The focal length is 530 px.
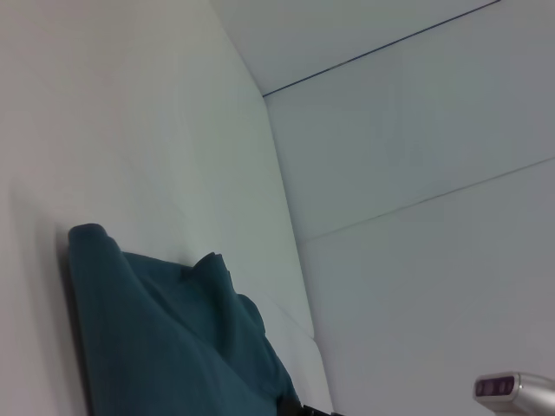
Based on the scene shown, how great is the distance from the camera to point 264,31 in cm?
104.5

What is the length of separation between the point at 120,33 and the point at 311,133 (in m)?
0.66

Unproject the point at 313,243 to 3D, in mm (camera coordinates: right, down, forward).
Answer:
(81, 61, 1010)

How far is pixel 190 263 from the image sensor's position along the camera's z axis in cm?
48.5

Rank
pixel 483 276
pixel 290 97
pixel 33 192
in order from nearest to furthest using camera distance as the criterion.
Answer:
pixel 33 192 → pixel 483 276 → pixel 290 97

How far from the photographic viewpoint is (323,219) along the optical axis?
102.6cm

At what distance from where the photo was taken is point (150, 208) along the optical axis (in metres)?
0.45

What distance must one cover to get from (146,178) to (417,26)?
856 mm

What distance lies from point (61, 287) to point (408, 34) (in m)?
1.02

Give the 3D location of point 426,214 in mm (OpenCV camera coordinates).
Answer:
(278, 6, 952)

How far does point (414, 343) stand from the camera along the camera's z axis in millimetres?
858

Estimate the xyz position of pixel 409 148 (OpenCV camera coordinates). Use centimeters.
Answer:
(26.7, -12.1, 102.5)

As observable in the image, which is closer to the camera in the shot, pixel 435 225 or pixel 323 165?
pixel 435 225

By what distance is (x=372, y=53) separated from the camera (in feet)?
3.80

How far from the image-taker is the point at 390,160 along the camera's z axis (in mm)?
1028

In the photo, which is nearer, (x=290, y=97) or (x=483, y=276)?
(x=483, y=276)

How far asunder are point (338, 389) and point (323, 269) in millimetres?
215

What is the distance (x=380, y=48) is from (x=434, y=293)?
55.9 cm

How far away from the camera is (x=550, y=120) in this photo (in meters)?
0.95

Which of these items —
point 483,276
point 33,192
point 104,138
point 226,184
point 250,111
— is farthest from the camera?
point 250,111

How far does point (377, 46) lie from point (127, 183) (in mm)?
864

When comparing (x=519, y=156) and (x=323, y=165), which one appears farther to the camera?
(x=323, y=165)

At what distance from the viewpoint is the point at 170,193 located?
1.630ft
